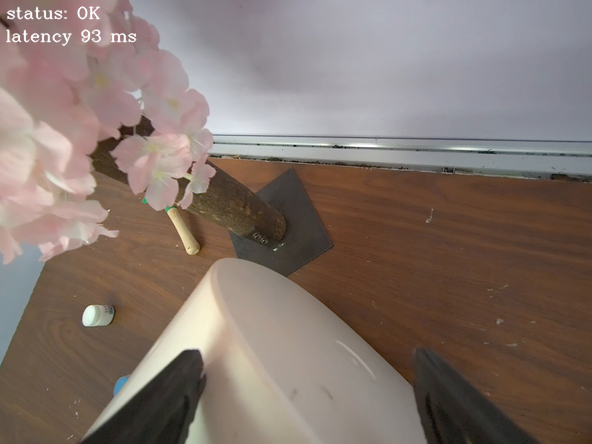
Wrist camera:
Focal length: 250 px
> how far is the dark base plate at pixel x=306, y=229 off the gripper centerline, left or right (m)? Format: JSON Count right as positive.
{"right_m": 0.014}
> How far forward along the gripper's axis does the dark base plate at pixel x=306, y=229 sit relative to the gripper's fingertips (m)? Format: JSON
{"answer_m": 0.261}
